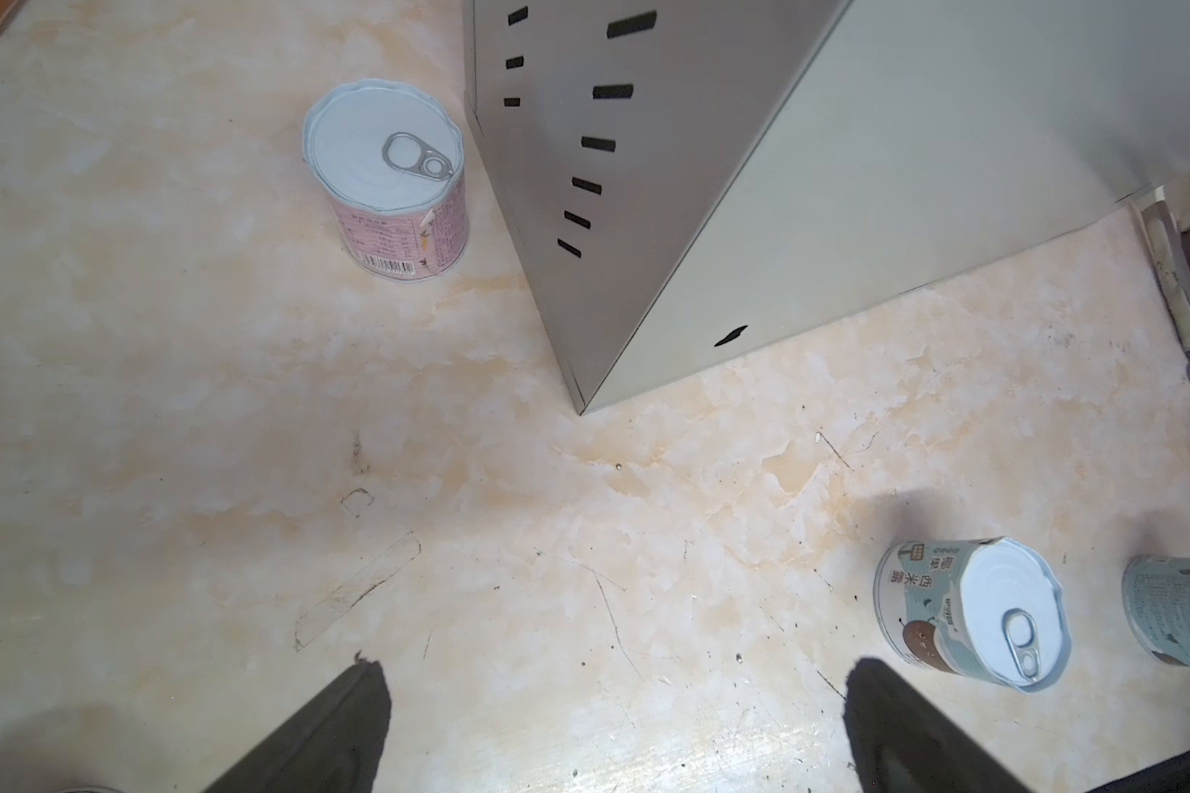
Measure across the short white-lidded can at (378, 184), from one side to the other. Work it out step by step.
Real size: about 7.0 cm
Edge pixels: (332, 206), (463, 145)
Size in the image = sqrt((463 - 332)^2 + (206 - 145)^2) = 145 px
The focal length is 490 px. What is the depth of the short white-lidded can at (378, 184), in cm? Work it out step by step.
Depth = focal length * real size / size in the image = 490 * 7.0 / 145 = 23.7 cm
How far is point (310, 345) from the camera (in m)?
0.269
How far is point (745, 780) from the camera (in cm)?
27.0
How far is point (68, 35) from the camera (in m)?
0.276
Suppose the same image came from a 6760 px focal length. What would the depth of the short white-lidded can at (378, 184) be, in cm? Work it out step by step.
Depth = focal length * real size / size in the image = 6760 * 7.0 / 145 = 326.3 cm
